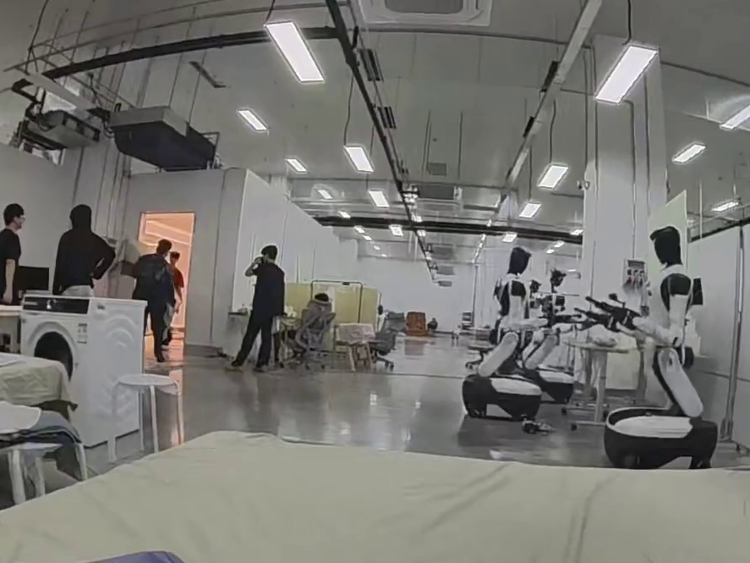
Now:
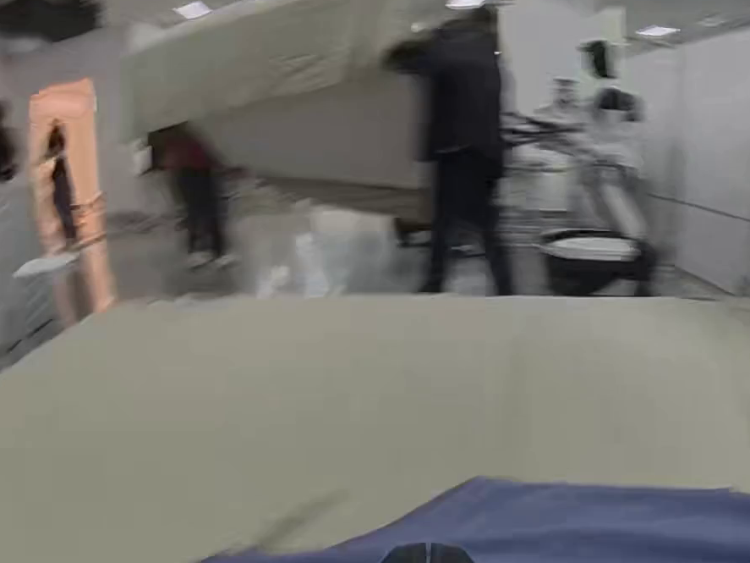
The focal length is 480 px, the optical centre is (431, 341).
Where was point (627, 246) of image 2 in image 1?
[688, 424]
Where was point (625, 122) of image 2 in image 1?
[688, 305]
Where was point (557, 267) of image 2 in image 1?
[619, 444]
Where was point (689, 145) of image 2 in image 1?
[747, 322]
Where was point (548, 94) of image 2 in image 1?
[620, 277]
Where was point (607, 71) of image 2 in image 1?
[674, 257]
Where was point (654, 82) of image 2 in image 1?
[716, 263]
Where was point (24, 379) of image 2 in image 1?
[146, 471]
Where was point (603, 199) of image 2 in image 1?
[666, 379]
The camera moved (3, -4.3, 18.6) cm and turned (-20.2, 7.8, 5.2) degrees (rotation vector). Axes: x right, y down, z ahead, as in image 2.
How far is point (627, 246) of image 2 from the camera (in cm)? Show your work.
In image 1: (688, 424)
Lens distortion: too large to triangulate
Depth by eye ≈ 271.0 cm
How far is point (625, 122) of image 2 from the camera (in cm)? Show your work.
In image 1: (688, 305)
Lens distortion: too large to triangulate
Depth by eye ≈ 241.7 cm
